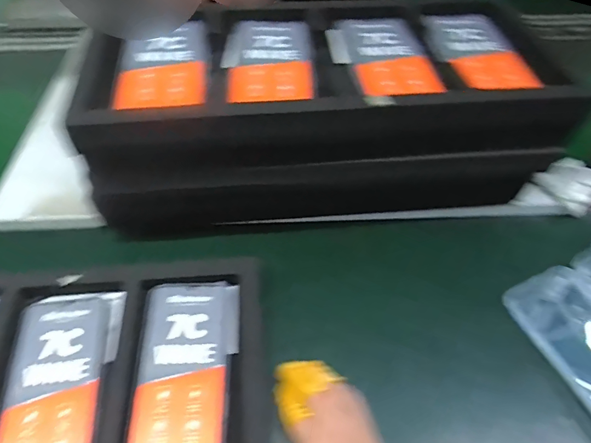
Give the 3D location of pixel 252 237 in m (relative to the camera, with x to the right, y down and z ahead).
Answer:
(-0.050, 0.018, 0.497)

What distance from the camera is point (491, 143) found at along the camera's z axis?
1.405 ft

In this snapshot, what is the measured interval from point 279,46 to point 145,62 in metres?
0.139

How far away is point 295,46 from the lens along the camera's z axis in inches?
18.12

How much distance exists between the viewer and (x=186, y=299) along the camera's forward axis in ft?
1.402

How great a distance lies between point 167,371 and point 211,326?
0.054 metres

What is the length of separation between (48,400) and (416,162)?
0.400 m

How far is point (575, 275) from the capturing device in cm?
45.7

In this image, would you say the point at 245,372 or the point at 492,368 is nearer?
the point at 245,372

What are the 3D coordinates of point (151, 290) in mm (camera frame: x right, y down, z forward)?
(-144, 69, 429)

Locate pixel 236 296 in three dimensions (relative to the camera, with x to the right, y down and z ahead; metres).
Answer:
(-0.060, 0.077, 0.441)

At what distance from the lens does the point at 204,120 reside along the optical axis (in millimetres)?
360

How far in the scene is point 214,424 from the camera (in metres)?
0.361

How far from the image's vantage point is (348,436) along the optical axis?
1.088ft

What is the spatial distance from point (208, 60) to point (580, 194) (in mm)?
457

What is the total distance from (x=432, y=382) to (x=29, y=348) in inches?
15.93

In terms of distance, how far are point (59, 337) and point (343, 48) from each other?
41.3 cm

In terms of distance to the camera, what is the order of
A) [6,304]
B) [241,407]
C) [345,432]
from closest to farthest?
[345,432] → [241,407] → [6,304]

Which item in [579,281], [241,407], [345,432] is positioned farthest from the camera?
[579,281]

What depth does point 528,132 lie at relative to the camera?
16.61 inches

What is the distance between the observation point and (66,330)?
15.87 inches

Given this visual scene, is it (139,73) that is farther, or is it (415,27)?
(415,27)

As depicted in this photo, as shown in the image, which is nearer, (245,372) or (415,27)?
(245,372)
